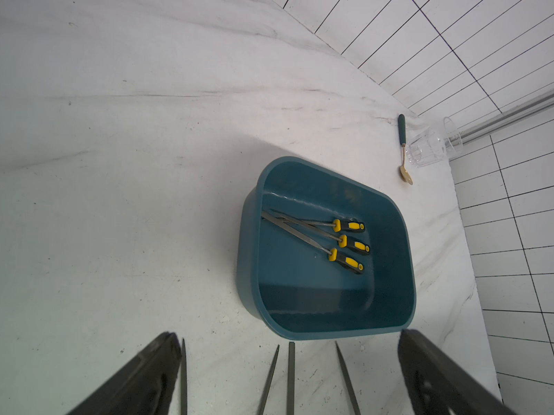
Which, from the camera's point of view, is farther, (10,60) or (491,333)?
(491,333)

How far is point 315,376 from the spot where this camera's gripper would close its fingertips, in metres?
0.228

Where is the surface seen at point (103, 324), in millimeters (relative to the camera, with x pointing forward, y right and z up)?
(180, -133, -84)

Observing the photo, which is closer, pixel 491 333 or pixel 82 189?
pixel 82 189

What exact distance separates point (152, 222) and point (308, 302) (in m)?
0.196

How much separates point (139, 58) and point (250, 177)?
0.165 m

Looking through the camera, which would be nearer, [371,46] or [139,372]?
[139,372]

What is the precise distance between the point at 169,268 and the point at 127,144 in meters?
0.116

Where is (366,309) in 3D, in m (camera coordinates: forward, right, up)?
(0.331, 0.129, -0.136)

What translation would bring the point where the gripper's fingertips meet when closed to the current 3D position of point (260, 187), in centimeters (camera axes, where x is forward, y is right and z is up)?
(11.9, -1.6, 6.7)

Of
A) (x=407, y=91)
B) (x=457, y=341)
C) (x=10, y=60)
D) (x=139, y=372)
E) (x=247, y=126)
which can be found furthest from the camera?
(x=407, y=91)

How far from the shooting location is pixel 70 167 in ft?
0.634

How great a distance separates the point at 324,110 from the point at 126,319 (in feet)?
1.294

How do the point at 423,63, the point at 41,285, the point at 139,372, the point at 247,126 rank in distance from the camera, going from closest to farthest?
the point at 139,372 → the point at 41,285 → the point at 247,126 → the point at 423,63

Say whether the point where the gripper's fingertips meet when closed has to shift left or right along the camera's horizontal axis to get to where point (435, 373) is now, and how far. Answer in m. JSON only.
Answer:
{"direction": "right", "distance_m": 0.051}

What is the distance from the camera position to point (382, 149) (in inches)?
19.66

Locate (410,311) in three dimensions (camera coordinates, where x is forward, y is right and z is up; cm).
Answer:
(29.9, 17.3, -12.6)

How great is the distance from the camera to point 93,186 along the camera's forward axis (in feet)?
0.653

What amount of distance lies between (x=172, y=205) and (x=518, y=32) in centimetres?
71.8

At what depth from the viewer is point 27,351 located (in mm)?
156

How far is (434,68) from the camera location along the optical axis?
0.539m

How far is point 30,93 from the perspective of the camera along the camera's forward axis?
19.1cm

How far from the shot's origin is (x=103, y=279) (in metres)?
0.187

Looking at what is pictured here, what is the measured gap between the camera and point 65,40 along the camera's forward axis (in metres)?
0.215

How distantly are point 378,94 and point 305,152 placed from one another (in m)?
0.334

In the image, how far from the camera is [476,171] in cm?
68.2

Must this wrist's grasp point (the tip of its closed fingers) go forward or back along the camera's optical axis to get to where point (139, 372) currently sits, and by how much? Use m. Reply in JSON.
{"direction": "back", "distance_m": 0.026}
